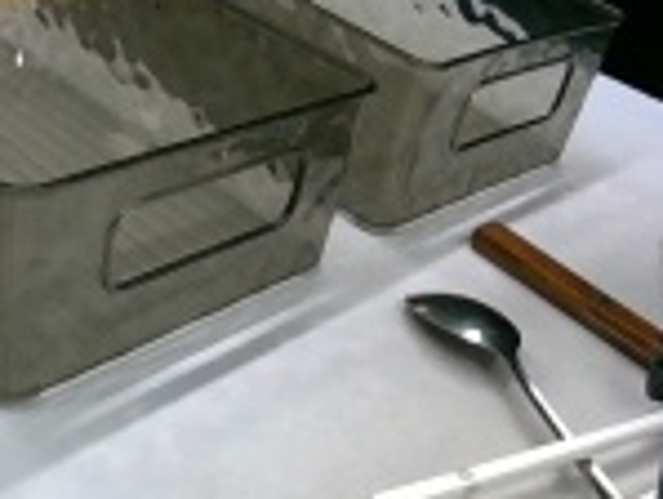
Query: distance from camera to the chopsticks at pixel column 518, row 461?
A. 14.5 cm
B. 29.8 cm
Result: B
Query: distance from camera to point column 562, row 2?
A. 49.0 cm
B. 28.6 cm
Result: A
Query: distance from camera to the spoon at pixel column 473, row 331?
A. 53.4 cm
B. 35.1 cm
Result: B
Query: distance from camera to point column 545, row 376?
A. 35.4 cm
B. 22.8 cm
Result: A
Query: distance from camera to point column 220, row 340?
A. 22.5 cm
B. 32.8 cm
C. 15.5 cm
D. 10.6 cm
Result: B
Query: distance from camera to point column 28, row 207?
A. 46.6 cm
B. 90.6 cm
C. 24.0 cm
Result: C
